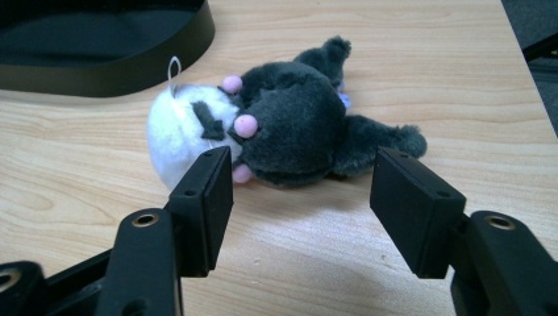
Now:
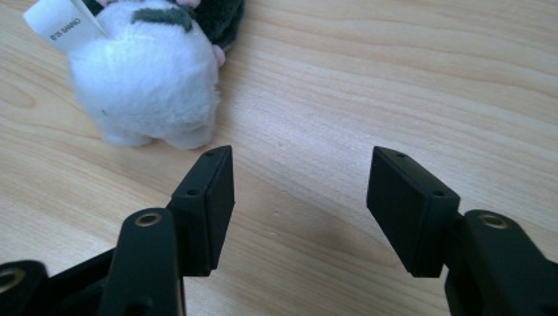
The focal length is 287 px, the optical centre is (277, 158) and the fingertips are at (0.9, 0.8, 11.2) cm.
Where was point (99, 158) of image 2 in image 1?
[101, 240]
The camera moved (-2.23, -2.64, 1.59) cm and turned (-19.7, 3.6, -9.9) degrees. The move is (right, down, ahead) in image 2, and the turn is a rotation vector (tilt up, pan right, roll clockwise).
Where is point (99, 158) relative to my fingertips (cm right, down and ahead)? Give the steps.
In image 1: (101, 240)
Lens distortion: small
Without the rotation = (101, 240) rotated by (19.7, -3.6, 9.9) degrees = (76, 107)
Shift in y = 107 - 158 = -51 px
Pixels from centre = 107 - 158 = -51 px
Depth = (focal length · move down - pixels from centre · move ahead) / shift = (287 · (-2.64) - (-51) · 1.59) / (-51) = (-757.68 - (-81.09)) / (-51) = -676.59 / (-51) = 13.3 cm
Right of the camera ≈ -8.4 cm
Down from the camera ≈ 0.0 cm
From the fingertips = (right, down, depth) - fingertips = (-8.4, 0.0, 13.3) - (0.9, 0.8, 11.2) = (-9.3, -0.8, 2.1) cm
Between the fingers? no
